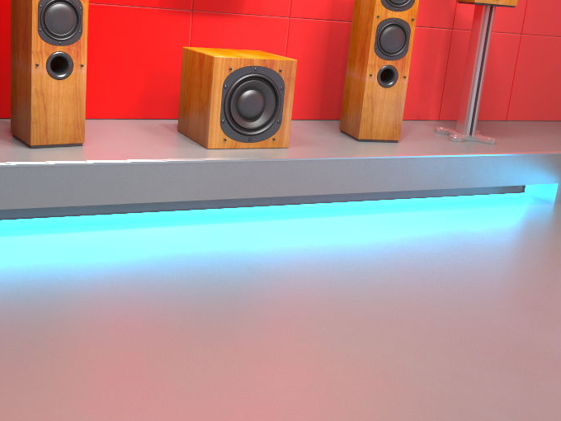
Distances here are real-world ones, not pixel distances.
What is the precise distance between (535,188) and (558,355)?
1.82 m

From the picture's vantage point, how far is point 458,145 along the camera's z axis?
11.2 ft

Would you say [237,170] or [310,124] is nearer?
[237,170]

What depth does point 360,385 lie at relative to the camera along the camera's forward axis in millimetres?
1718

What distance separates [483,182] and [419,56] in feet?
3.08

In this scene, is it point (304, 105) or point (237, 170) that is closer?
point (237, 170)

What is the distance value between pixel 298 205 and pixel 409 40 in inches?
34.5

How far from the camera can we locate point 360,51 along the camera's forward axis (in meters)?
3.25

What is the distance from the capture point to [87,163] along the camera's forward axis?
8.02ft

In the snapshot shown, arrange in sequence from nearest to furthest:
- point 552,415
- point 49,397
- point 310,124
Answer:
point 49,397
point 552,415
point 310,124

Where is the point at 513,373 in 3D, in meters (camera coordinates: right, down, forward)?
(0.58, 0.40, 1.86)

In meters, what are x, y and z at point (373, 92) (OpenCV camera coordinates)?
(0.41, -0.52, 3.22)

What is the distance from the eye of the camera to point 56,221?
102 inches

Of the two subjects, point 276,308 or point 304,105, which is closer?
point 276,308

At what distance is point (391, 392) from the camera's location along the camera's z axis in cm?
170

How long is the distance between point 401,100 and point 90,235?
5.04 feet

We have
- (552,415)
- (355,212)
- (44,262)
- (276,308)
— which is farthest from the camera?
(355,212)

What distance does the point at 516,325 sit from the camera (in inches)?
84.2

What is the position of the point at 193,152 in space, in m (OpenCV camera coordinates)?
(-0.33, -0.22, 2.76)

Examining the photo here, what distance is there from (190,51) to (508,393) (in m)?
1.83

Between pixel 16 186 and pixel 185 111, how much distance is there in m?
0.88

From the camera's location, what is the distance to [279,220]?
2875 millimetres

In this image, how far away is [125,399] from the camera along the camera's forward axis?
1.56 meters
